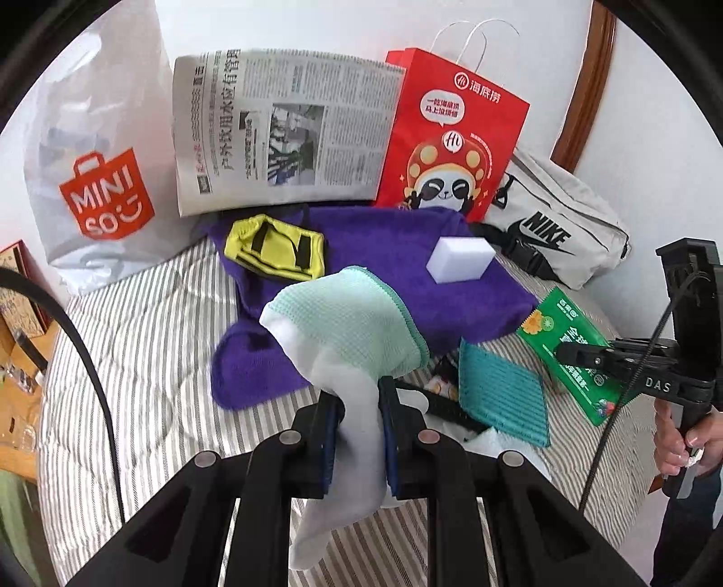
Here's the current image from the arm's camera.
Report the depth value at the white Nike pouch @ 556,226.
~38.7 cm
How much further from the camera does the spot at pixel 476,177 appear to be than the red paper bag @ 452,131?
~6.1 cm
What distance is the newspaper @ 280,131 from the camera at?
~25.8 cm
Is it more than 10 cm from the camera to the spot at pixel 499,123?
Yes
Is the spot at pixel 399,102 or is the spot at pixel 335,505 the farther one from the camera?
The spot at pixel 399,102
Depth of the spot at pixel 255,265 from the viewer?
~24.2 cm
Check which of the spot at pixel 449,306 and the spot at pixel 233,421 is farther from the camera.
The spot at pixel 449,306
